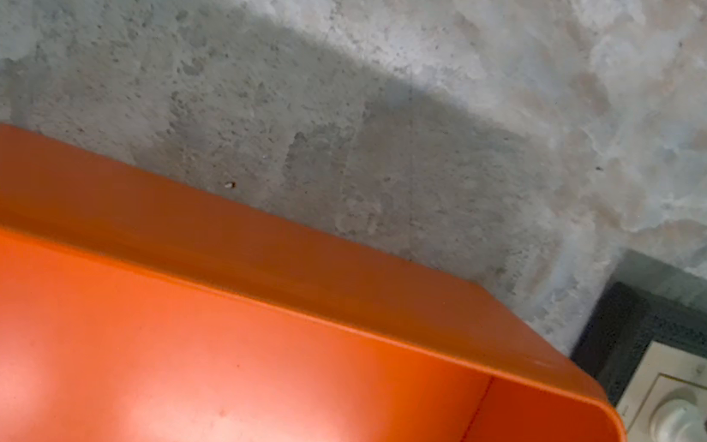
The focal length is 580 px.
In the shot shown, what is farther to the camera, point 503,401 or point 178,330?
point 503,401

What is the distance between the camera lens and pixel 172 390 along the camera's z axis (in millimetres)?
169

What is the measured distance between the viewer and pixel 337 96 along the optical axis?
0.16 m

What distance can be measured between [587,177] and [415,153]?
6.1cm

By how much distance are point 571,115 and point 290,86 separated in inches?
3.52

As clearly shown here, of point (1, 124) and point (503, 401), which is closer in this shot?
point (1, 124)

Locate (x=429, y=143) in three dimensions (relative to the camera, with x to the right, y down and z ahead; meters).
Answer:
(0.021, -0.021, 0.176)

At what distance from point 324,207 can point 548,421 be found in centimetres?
8.8

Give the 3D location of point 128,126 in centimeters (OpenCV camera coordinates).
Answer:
(-6.0, -2.3, 14.7)

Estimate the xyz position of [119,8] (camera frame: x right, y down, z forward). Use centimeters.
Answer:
(-5.9, -4.9, 13.9)

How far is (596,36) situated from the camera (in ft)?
0.60

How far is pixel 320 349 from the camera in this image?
18.1 centimetres

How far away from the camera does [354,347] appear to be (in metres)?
0.18

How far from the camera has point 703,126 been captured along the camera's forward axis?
20.5 cm

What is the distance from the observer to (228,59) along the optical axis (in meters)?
0.15

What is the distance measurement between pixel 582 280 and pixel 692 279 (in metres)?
0.05

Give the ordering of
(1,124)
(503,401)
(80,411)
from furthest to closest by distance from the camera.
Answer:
(503,401) > (80,411) > (1,124)

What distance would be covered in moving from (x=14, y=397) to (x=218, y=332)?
0.06 meters

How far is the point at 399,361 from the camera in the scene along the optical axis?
192 mm

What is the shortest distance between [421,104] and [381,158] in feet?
0.06

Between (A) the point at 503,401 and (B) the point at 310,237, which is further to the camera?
(A) the point at 503,401

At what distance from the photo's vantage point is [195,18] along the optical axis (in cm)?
14.5

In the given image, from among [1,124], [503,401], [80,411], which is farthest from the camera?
[503,401]
